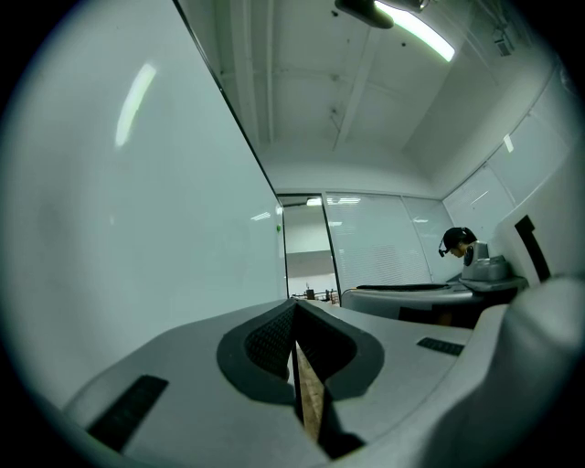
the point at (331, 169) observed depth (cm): 181.0
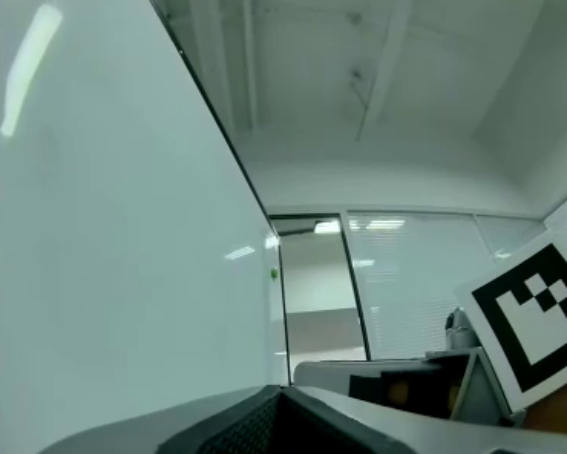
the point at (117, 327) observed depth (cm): 12.1
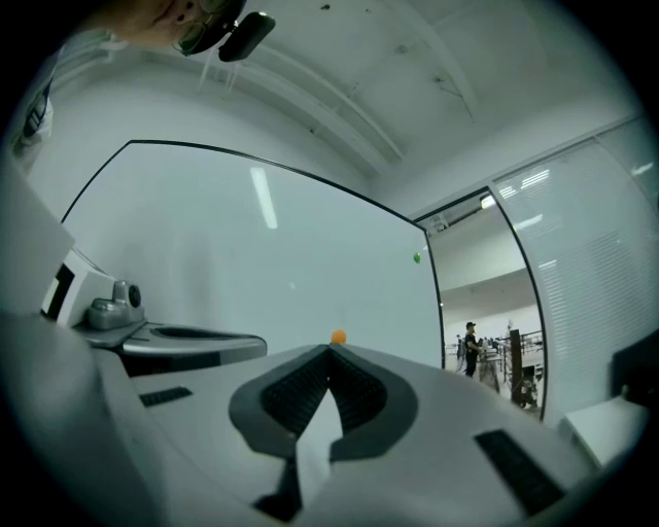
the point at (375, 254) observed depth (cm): 39.8
